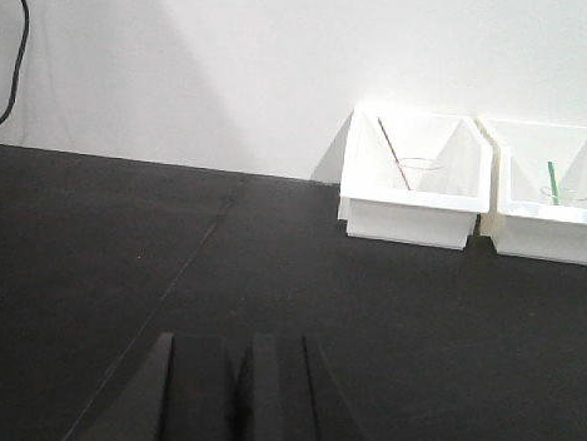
The actual distance between the spot at pixel (x=417, y=125) and the spot at pixel (x=341, y=134) is close to 10.4 cm.
The picture puts the spot at pixel (x=341, y=134) at a depth of 87.9 cm.
Along the camera's viewing axis, the spot at pixel (x=533, y=82) is 83.1 cm out.
The bench at (x=44, y=274) is more remote from the camera than the spot at pixel (x=468, y=412) by 12.3 cm.
Judging by eye, the spot at pixel (x=132, y=320) is 48.6 cm from the camera.
